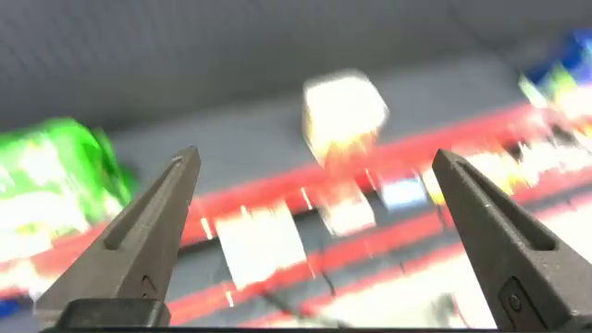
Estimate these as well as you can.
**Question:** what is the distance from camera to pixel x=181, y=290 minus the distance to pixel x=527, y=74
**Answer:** Roughly 18.1 cm

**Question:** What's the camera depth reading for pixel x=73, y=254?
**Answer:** Roughly 35.9 cm

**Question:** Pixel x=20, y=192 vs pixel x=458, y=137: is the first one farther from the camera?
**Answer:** Nope

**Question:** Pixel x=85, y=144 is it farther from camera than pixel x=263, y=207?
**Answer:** Nope

